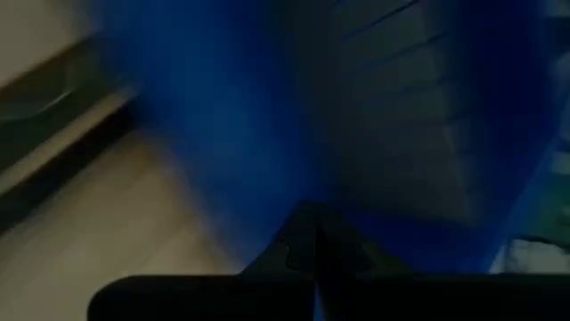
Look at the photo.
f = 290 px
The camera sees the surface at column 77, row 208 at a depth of 25.6 cm.
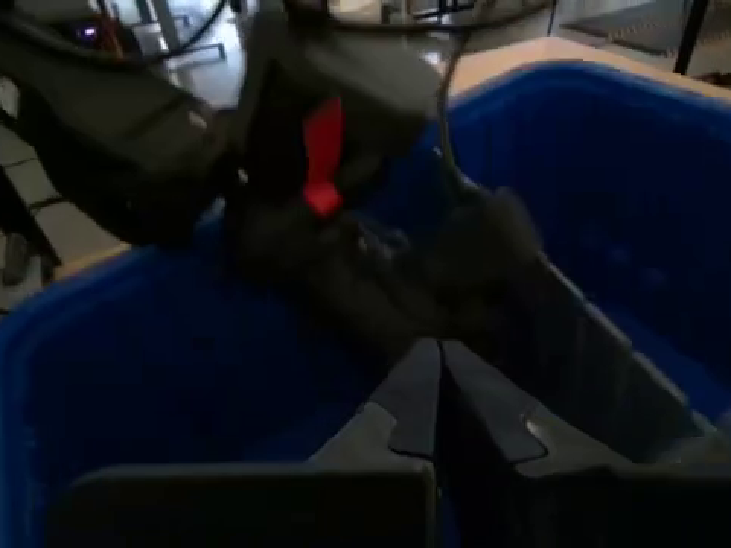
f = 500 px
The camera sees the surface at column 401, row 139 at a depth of 18.9 cm.
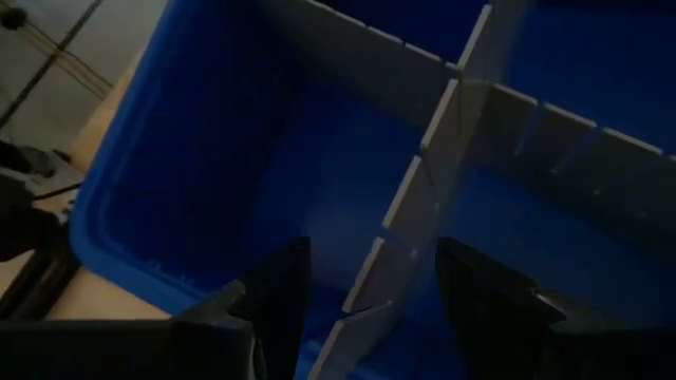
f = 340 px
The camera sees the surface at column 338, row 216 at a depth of 39.3 cm.
